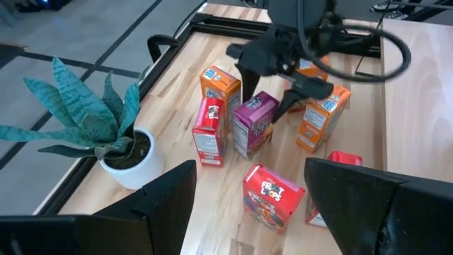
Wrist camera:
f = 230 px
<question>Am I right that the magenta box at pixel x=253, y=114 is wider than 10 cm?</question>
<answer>nope</answer>
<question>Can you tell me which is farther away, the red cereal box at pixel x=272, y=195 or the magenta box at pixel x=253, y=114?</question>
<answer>the magenta box</answer>
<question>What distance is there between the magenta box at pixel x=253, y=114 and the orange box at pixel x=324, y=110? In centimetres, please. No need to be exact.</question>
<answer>~12 cm</answer>
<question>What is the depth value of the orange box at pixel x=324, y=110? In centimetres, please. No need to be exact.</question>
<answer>~37 cm</answer>
